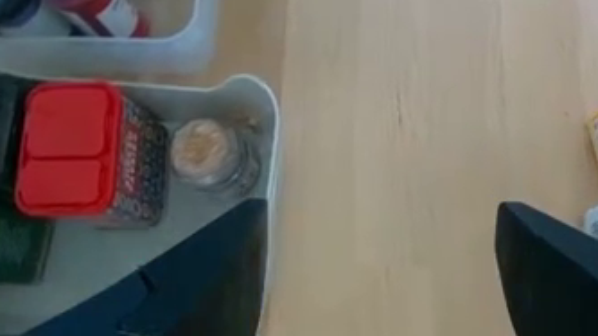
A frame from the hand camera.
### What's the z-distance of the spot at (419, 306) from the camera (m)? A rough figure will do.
0.33 meters

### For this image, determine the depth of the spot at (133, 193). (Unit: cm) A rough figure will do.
32 centimeters

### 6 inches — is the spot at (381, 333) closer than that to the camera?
Nope

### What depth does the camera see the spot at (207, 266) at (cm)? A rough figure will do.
8 centimeters

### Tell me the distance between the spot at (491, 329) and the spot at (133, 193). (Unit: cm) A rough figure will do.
21 centimeters

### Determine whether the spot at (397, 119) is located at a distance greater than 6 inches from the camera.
Yep

